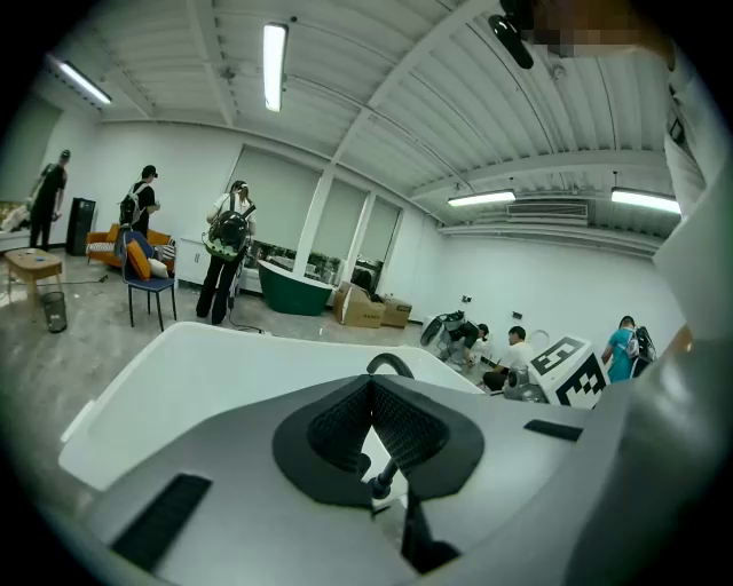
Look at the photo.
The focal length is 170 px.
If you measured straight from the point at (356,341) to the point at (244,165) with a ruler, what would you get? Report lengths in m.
3.40 meters

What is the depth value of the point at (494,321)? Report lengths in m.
2.83 meters

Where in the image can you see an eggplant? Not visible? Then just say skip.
skip

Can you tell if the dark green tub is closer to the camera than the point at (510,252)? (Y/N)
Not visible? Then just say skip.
Y

